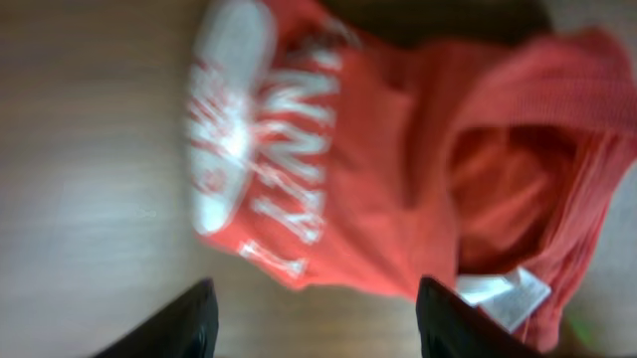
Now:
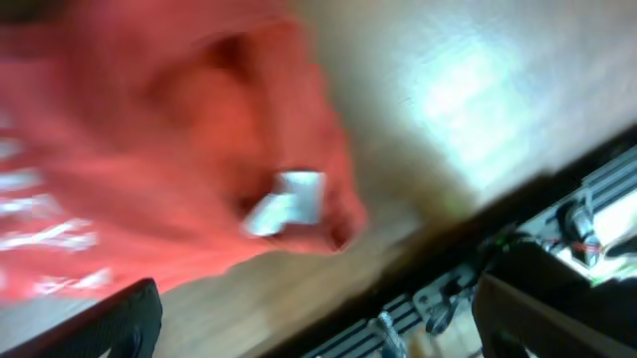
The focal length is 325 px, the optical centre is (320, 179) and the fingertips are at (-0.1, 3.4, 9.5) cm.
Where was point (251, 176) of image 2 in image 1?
[482, 250]
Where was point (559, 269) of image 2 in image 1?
out of view
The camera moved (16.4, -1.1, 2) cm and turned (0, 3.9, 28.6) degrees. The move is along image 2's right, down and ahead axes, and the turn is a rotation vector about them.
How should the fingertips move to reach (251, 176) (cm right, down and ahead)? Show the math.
In image 1: (482, 250)
Lens distortion: small
Without the rotation = (482, 250) rotated by (0, -3.9, -28.6) degrees = (470, 170)
Parallax in x = 470 − 251 = 219 px
Pixels from centre = 470 − 320 = 150 px
Depth = (focal length × move right − pixels from centre × move ahead) ÷ parallax = (325 × 16.4 − 150 × 2) ÷ 219 = (5330 − 300) ÷ 219 = 5030 ÷ 219 = 23.0 cm
Right of the camera = (x − centre x) × depth ÷ focal length = (251 − 320) × 23.0 ÷ 325 = -4.9 cm
Down from the camera = (y − centre y) × depth ÷ focal length = (176 − 179) × 23.0 ÷ 325 = -0.2 cm
Offset = (right, down, depth) − fingertips = (-4.9, -0.2, 23.0) − (-0.1, 3.4, 9.5) = (-4.8, -3.6, 13.5) cm
If I closed now, would that point be between the fingertips? no
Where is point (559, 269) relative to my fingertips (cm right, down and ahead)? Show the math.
In image 1: out of view, so can't triangulate
Depth ≈ 26.5 cm
Right of the camera ≈ 19.9 cm
Down from the camera ≈ 7.5 cm
Offset = (right, down, depth) − fingertips = (19.9, 7.5, 26.5) − (-0.1, 3.4, 9.5) = (20.0, 4.1, 17.0) cm
If I closed now, would that point be between the fingertips? no
